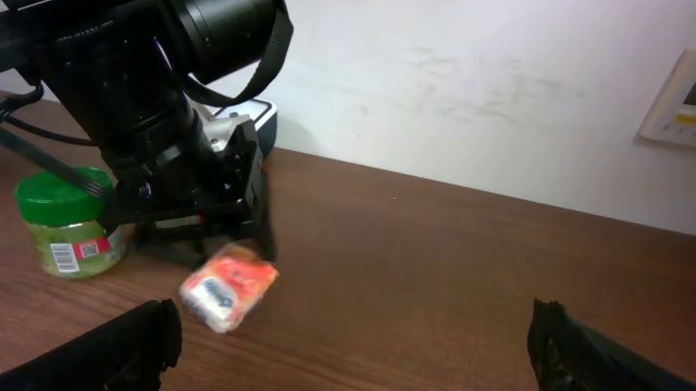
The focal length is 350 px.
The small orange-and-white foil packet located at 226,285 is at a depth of 30.3 cm.
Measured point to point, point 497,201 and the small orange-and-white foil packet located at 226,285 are 46.2 cm apart.
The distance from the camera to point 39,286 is 30.7 cm.
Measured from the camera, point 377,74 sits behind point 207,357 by 29.8 cm.
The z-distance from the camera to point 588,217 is 58.5 cm.
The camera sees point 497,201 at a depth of 58.9 cm.
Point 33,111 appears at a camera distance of 65.4 cm.
